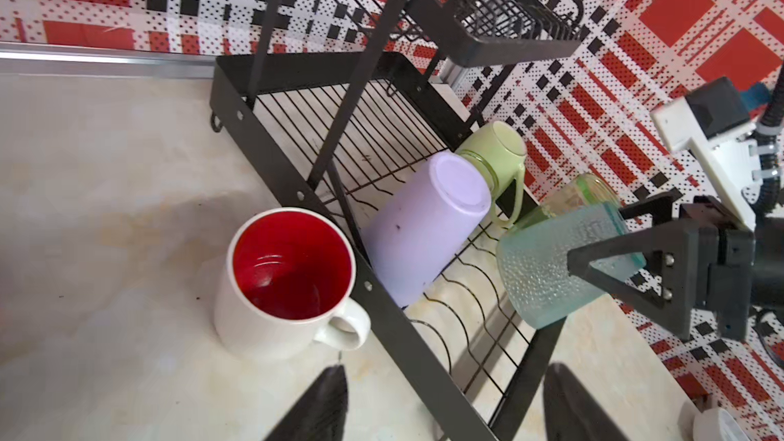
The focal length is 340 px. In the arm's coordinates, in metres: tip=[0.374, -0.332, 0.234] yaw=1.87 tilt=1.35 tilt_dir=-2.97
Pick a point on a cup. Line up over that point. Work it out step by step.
Cup: pixel (289, 271)
Spot straight below the gripper: below the picture
Error right in the picture ≈ -0.041 m
Error up in the picture ≈ 0.143 m
Picture right, in the arm's axes = (cos(yaw), sin(yaw)) = (cos(1.87), sin(1.87)) = (-0.295, 0.956)
Picture up, in the arm's axes = (-sin(yaw), cos(yaw)) = (-0.956, -0.295)
Move = error right × picture right + error up × picture up = -0.041 × (-0.295, 0.956) + 0.143 × (-0.956, -0.295) = (-0.125, -0.081) m
Goal = tip + move = (0.374, -0.332) + (-0.125, -0.081) = (0.249, -0.413) m
Distance to move = √((-0.125)² + (-0.081)²) = 0.149 m
Lined up before the move (within 0.02 m)? 0.149 ≥ 0.02, so no
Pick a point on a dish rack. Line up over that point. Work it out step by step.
Dish rack: pixel (347, 118)
Spot straight below the gripper: below the picture
Error right in the picture ≈ -0.046 m
Error up in the picture ≈ 0.181 m
Picture right, in the arm's axes = (cos(yaw), sin(yaw)) = (cos(1.87), sin(1.87)) = (-0.295, 0.956)
Picture up, in the arm's axes = (-sin(yaw), cos(yaw)) = (-0.956, -0.295)
Move = error right × picture right + error up × picture up = -0.046 × (-0.295, 0.956) + 0.181 × (-0.956, -0.295) = (-0.159, -0.097) m
Goal = tip + move = (0.374, -0.332) + (-0.159, -0.097) = (0.215, -0.429) m
Distance to move = √((-0.159)² + (-0.097)²) = 0.186 m
Lined up before the move (within 0.02 m)? 0.186 ≥ 0.02, so no
